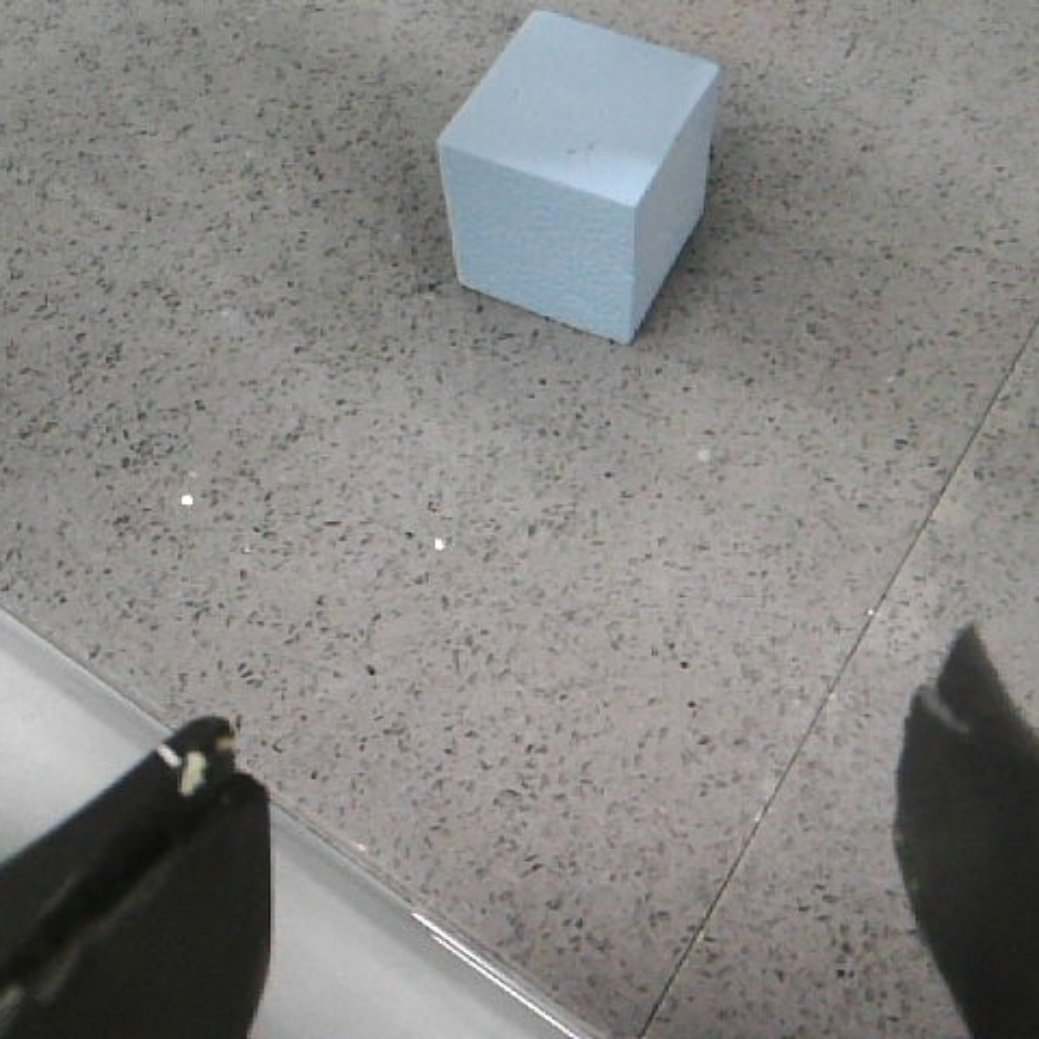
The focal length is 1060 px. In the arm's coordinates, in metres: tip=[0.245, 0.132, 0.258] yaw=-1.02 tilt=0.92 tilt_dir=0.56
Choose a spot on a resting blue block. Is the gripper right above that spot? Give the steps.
Resting blue block: pixel (579, 172)
Where the gripper would land: (594, 986)
Offset right in the picture ≈ 0.004 m
Offset up in the picture ≈ 0.186 m
Picture right, in the arm's axes = (cos(yaw), sin(yaw)) = (cos(-1.02), sin(-1.02)) = (0.523, -0.852)
Picture up, in the arm's axes = (-sin(yaw), cos(yaw)) = (0.852, 0.523)
Move = offset right × picture right + offset up × picture up = 0.004 × (0.523, -0.852) + 0.186 × (0.852, 0.523) = (0.161, 0.094) m
Target = tip + move = (0.245, 0.132) + (0.161, 0.094) = (0.406, 0.226) m
Distance to move = √(0.161² + 0.094²) = 0.186 m
Lined up (within 0.02 m)? 0.186 ≥ 0.02, so no
